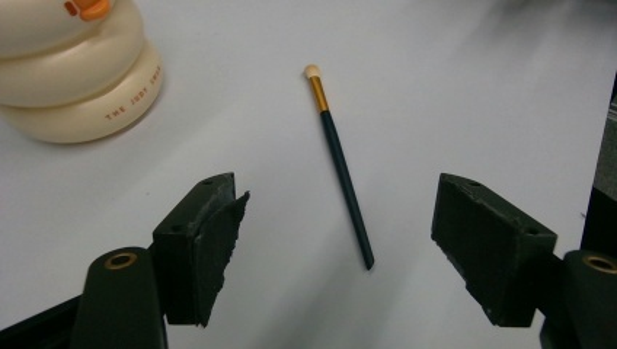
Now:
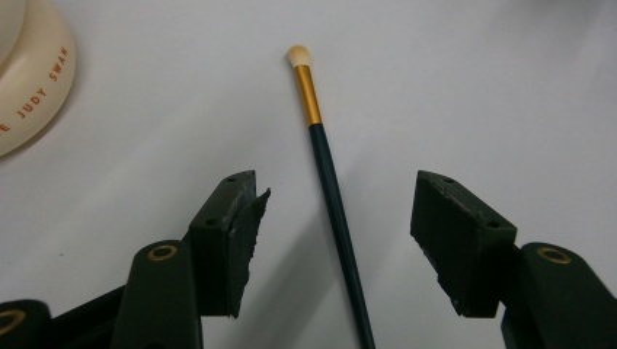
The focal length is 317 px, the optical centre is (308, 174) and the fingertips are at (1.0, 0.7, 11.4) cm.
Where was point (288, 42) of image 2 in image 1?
[305, 63]
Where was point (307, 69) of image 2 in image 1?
[318, 79]
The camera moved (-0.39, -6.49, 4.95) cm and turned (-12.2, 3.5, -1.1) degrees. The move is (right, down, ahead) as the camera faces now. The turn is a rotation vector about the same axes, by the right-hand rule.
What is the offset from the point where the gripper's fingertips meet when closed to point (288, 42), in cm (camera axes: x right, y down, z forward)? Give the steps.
Same point in image 1: (305, 63)
Lens distortion: small
With the camera's turn undone = (305, 63) rotated by (12.2, -3.5, 1.1) degrees = (287, -21)
Disparity in y = -21 - 42 = -63 px
Pixels from centre = -21 - 174 = -195 px
Depth = (focal length × move down - pixels from centre × move ahead) / disparity = (317 × (-6.49) - (-195) × 4.95) / (-63) = (-2057.33 - (-965.25)) / (-63) = -1092.08 / (-63) = 17.3 cm
Right of the camera = (x - centre x) × depth / focal length = (288 - 308) × 17.3 / 317 = -1.1 cm
Down from the camera = (y - centre y) × depth / focal length = (42 - 174) × 17.3 / 317 = -7.2 cm
Offset = (right, down, depth) - fingertips = (-1.1, -7.2, 17.3) - (1.0, 0.7, 11.4) = (-2.1, -7.9, 5.9) cm
If I closed now, would that point be between the fingertips? no
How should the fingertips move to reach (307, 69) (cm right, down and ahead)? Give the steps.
Same point in image 1: (318, 79)
Lens distortion: small
With the camera's turn undone = (318, 79) rotated by (12.2, -3.5, 1.1) degrees = (301, -1)
Disparity in y = -1 - 69 = -70 px
Pixels from centre = -1 - 174 = -175 px
Depth = (focal length × move down - pixels from centre × move ahead) / disparity = (317 × (-6.49) - (-175) × 4.95) / (-70) = (-2057.33 - (-866.25)) / (-70) = -1191.08 / (-70) = 17.0 cm
Right of the camera = (x - centre x) × depth / focal length = (307 - 308) × 17.0 / 317 = -0.1 cm
Down from the camera = (y - centre y) × depth / focal length = (69 - 174) × 17.0 / 317 = -5.6 cm
Offset = (right, down, depth) - fingertips = (-0.1, -5.6, 17.0) - (1.0, 0.7, 11.4) = (-1.1, -6.3, 5.6) cm
If I closed now, would that point be between the fingertips? no
